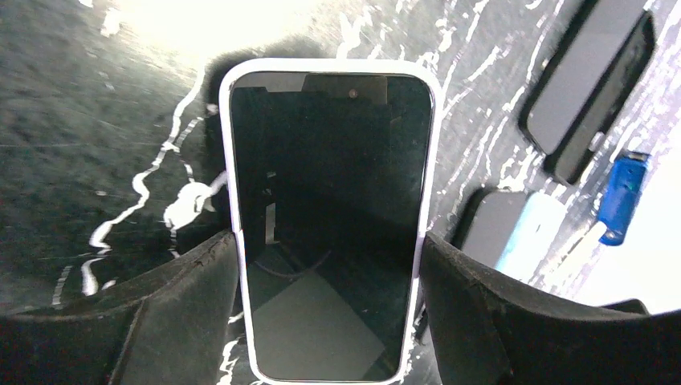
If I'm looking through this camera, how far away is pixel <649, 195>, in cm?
63.9cm
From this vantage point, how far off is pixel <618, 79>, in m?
0.326m
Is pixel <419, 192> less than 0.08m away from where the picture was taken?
no
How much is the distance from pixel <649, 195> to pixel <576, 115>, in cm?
52.4cm
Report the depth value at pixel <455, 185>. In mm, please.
238mm
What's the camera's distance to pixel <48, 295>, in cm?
11.7cm
